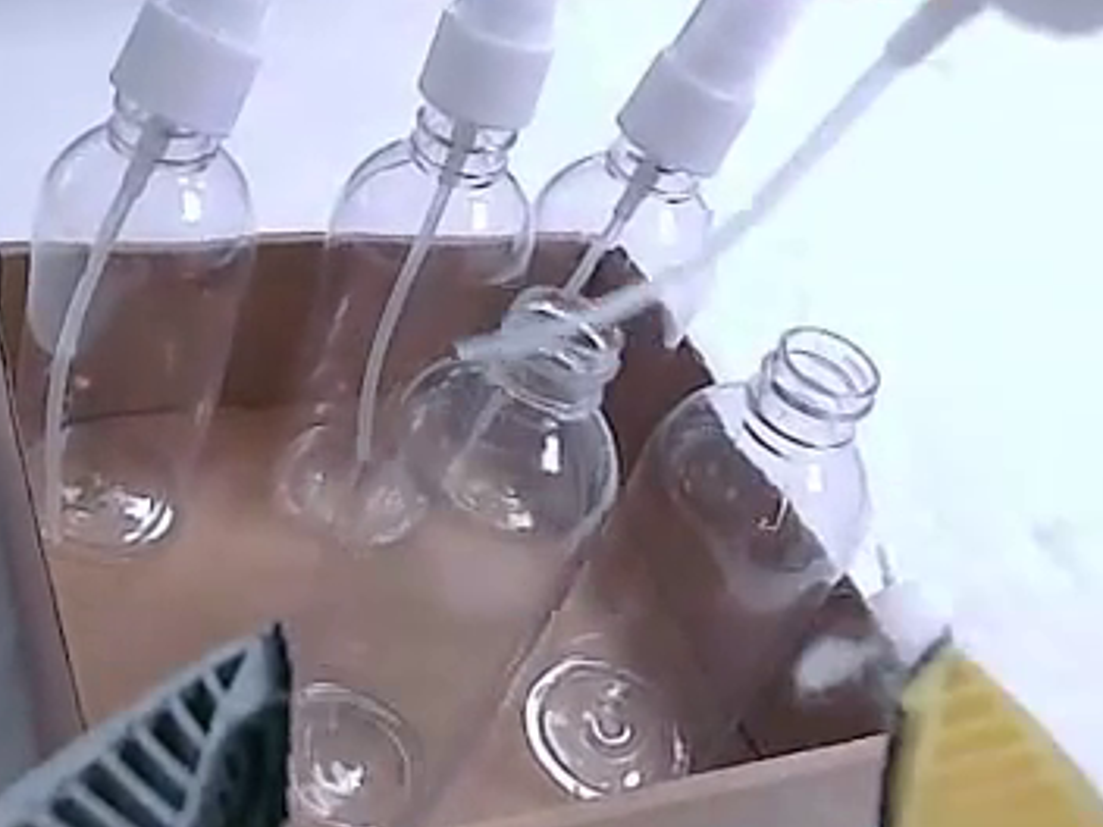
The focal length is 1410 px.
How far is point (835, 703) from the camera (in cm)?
29.5
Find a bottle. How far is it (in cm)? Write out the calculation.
Location: (145, 220)
Edges: (40, 189), (250, 224)
Apparent size = √((250 - 40)² + (224 - 189)²) = 213 px
True size ≈ 4.1 cm
Depth = focal length × true size / apparent size = 1410 × 4.1 / 213 = 27.1 cm
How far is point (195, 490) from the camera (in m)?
0.346
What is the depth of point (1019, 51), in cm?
67.2
